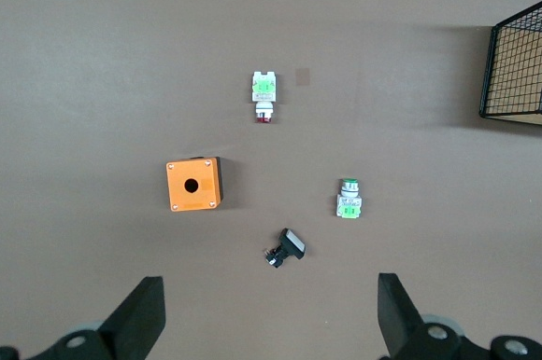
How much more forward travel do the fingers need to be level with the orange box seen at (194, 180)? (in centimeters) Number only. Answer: 39.9
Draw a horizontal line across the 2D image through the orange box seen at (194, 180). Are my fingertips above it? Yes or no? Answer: no
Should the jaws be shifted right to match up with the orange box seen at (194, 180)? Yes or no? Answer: no
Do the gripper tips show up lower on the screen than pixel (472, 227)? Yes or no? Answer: yes
